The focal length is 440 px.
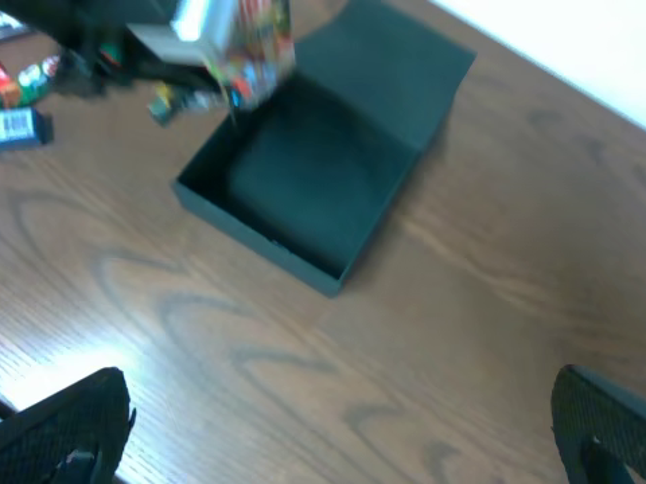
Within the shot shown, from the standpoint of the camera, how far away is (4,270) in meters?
0.467

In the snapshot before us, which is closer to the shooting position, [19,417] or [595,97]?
[19,417]

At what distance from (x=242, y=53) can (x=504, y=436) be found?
1.531 feet

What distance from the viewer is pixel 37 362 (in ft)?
1.464

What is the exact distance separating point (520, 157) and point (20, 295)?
62.2cm

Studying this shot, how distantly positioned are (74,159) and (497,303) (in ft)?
1.730

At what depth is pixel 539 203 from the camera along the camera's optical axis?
56.8 centimetres

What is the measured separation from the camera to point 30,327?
1.492 ft

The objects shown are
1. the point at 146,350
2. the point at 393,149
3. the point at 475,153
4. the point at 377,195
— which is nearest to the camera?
the point at 146,350

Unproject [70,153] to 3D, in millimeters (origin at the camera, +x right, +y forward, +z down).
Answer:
(-293, 512, -103)

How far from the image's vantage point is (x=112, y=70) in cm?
24.4

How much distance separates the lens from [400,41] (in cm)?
61.4

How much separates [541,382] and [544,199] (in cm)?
23.5

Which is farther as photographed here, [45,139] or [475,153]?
[475,153]

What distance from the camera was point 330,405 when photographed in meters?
0.467

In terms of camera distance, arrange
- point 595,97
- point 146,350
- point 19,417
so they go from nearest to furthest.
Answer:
point 19,417
point 146,350
point 595,97

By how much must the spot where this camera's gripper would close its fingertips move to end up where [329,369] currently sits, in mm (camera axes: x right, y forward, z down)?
(5, 383, 105)

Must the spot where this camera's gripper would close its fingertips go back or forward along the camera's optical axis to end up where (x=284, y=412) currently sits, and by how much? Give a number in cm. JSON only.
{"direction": "forward", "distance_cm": 36.5}

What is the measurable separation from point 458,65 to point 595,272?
33.8 centimetres

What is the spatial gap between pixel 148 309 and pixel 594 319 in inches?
20.78

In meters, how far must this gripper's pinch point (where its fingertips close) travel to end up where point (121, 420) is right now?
0.047

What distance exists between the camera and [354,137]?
52.7cm

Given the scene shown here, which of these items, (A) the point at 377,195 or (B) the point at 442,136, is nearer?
(A) the point at 377,195

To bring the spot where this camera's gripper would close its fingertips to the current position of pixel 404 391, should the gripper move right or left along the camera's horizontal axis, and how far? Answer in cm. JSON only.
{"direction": "right", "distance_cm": 8.8}

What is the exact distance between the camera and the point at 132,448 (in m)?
0.434

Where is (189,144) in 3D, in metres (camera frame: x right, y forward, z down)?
(-0.162, 0.533, -0.119)

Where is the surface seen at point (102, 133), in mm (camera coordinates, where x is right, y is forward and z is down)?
(-262, 524, -129)
